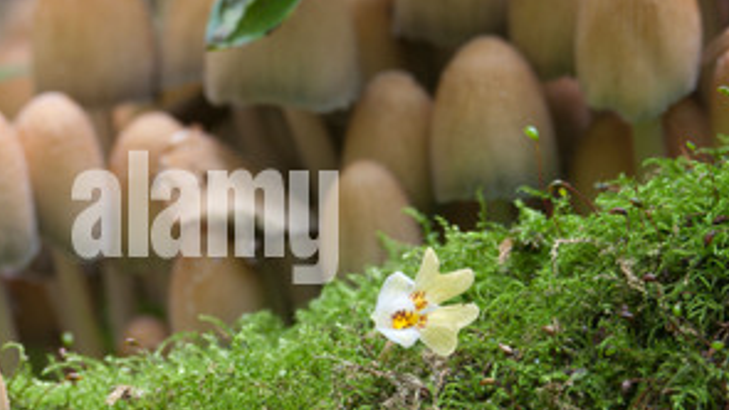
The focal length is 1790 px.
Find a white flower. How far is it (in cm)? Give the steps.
Position in the image: (426, 307)
Opposite edges: (376, 322), (470, 285)
Apparent size = √((470 − 376)² + (322 − 285)²) = 101 px
Actual size ≈ 1.5 cm
Distance from the camera = focal length × actual size ÷ apparent size = 1790 × 1.5 ÷ 101 = 26.6 cm
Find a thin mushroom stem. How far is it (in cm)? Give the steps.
Position in the image: (77, 305)
Opposite edges: (58, 248), (95, 356)
Apparent size = √((95 − 58)² + (356 − 248)²) = 114 px
Actual size ≈ 2.3 cm
Distance from the camera = focal length × actual size ÷ apparent size = 1790 × 2.3 ÷ 114 = 36.1 cm
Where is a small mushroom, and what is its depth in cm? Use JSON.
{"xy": [638, 38], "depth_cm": 29.3}
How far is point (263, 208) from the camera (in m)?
0.322
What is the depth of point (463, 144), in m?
0.306
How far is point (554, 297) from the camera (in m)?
0.259
